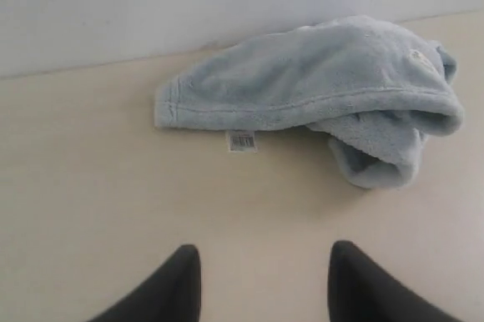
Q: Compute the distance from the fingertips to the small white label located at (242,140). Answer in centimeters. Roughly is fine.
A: 29 cm.
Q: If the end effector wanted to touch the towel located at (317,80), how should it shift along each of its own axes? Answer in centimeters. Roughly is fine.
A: 5 cm to the right, 3 cm up, 28 cm forward.
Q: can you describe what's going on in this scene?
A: a soft grey-blue towel is lying loosely on a pale, plain surface, with a small whitish label by its lower edge. two dark, blurry gripper fingers poke in from the bottom of the photo, and they aren't holding anything.
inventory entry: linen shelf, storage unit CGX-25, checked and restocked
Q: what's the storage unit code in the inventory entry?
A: CGX-25
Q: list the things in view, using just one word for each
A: towel, label, surface, gripper
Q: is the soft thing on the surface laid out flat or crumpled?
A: crumpled and loosely folded over
